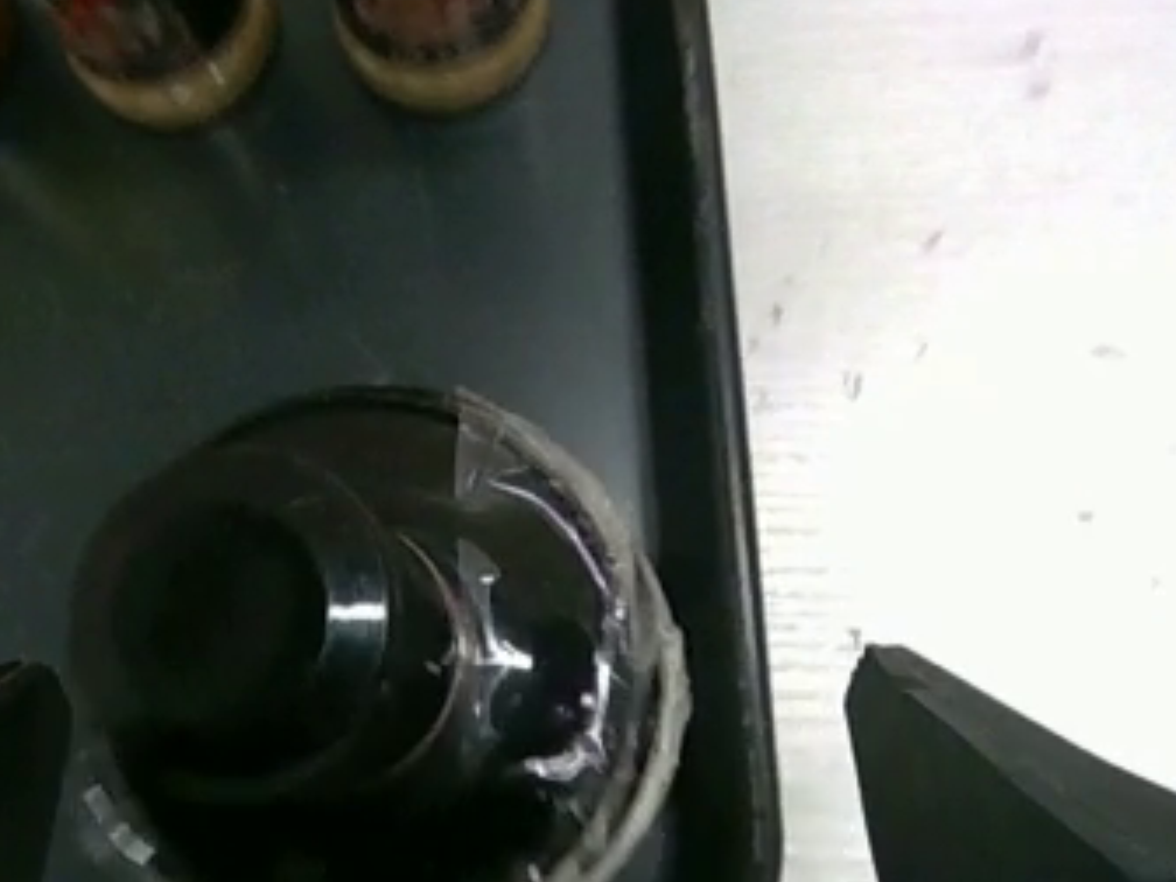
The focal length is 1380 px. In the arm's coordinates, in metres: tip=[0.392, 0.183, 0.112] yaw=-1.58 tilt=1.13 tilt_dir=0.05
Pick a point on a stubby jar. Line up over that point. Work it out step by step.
Stubby jar: pixel (358, 673)
Where the gripper would land: (453, 687)
Error right in the image ≈ 0.000 m
Error up in the image ≈ -0.004 m
Image right, in the arm's axes = (cos(yaw), sin(yaw)) = (cos(-1.58), sin(-1.58)) = (-0.009, -1.000)
Image up, in the arm's axes = (-sin(yaw), cos(yaw)) = (1.000, -0.009)
Move = error right × image right + error up × image up = 0.000 × (-0.009, -1.000) + (-0.004) × (1.000, -0.009) = (-0.004, 0.000) m
Target = tip + move = (0.392, 0.183) + (-0.004, 0.000) = (0.388, 0.183) m
Distance to move = √((-0.004)² + 0.000²) = 0.004 m
Lined up before moving (within 0.02 m)? 0.004 < 0.02, so yes
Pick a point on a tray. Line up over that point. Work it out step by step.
Tray: pixel (729, 537)
Where the gripper would land: (453, 687)
Error right in the image ≈ 0.033 m
Error up in the image ≈ 0.031 m
Image right, in the arm's axes = (cos(yaw), sin(yaw)) = (cos(-1.58), sin(-1.58)) = (-0.009, -1.000)
Image up, in the arm's axes = (-sin(yaw), cos(yaw)) = (1.000, -0.009)
Move = error right × image right + error up × image up = 0.033 × (-0.009, -1.000) + 0.031 × (1.000, -0.009) = (0.031, -0.033) m
Target = tip + move = (0.392, 0.183) + (0.031, -0.033) = (0.423, 0.150) m
Distance to move = √(0.031² + (-0.033)²) = 0.045 m
Lined up before moving (within 0.02 m)? 0.045 ≥ 0.02, so no
